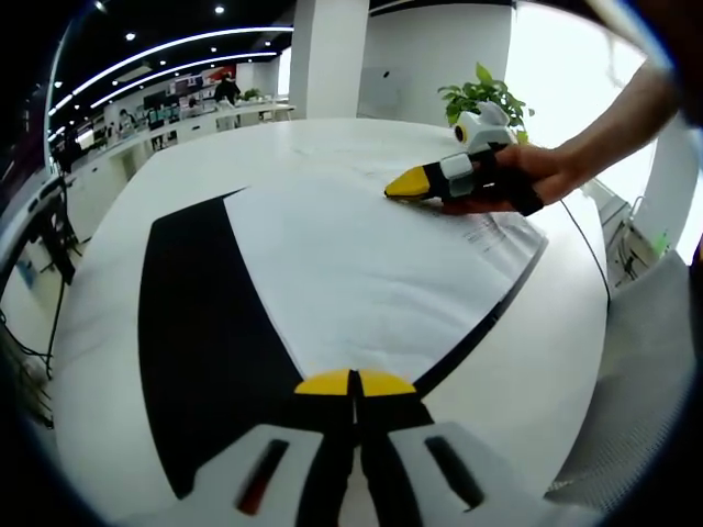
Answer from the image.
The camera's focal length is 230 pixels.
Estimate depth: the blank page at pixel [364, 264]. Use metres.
0.19 m.
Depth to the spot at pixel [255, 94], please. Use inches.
157 in.
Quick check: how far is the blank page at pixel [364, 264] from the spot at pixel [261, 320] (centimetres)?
9 cm.
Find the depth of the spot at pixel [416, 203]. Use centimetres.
27 cm.
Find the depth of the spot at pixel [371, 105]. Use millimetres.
2932 mm.
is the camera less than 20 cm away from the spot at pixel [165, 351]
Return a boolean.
True
